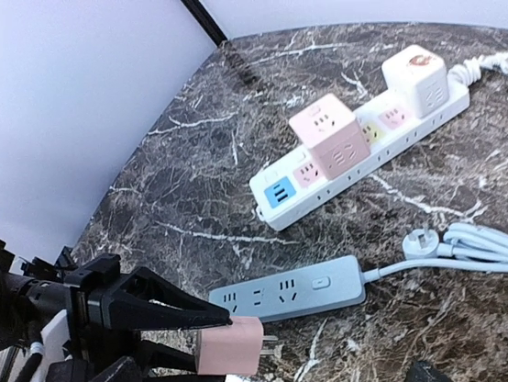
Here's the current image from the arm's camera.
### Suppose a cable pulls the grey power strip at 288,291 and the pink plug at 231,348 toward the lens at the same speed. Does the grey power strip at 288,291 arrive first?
No.

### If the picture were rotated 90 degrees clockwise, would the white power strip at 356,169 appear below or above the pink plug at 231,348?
Below.

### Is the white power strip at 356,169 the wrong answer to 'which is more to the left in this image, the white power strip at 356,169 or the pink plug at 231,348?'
Yes.

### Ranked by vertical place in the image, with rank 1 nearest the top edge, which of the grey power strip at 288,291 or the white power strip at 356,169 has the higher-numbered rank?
The grey power strip.

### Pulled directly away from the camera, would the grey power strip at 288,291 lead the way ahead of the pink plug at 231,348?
Yes.

